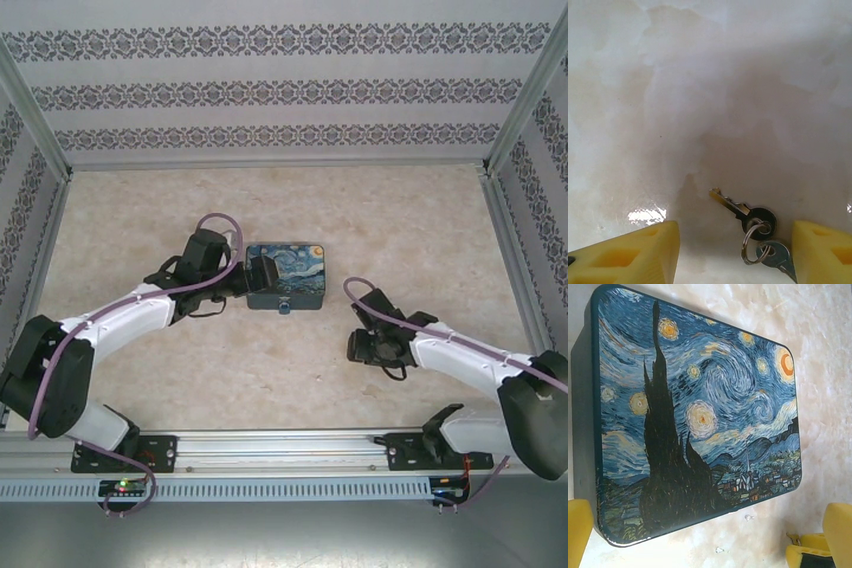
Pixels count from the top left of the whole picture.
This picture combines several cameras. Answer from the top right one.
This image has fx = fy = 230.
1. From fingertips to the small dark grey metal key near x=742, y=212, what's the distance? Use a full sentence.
The distance separating the small dark grey metal key near x=742, y=212 from the fingertips is 0.4 inches.
